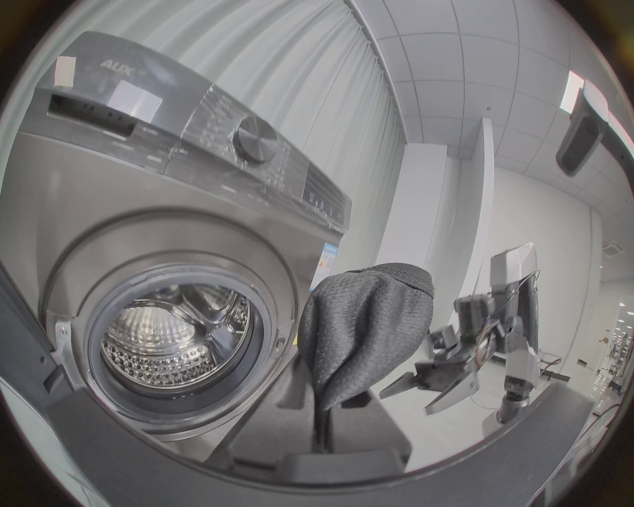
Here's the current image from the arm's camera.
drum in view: yes
